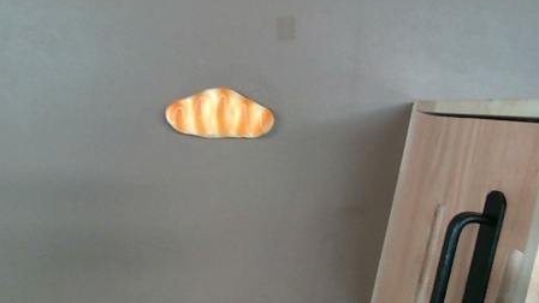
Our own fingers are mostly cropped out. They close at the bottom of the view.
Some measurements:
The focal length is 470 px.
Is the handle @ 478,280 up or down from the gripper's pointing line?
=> Shift down.
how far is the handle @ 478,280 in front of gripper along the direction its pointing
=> 0.20 metres more.
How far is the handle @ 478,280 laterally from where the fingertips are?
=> From here, 0.18 metres to the right.
